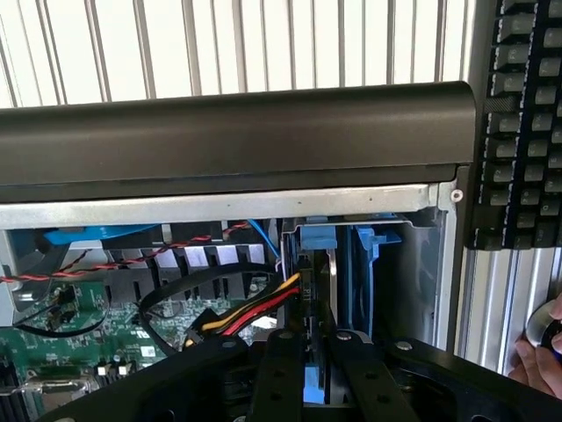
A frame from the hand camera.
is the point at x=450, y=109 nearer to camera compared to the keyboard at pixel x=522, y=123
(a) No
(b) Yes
(b)
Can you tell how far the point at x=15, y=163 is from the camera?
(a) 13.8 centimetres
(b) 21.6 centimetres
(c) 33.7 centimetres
(a)
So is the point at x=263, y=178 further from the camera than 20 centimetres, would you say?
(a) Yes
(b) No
(b)
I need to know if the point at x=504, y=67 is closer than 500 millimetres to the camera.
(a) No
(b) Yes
(b)
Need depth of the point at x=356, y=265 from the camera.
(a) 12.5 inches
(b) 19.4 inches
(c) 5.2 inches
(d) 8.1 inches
(d)
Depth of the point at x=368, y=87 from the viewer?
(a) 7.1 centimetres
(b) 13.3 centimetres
(b)
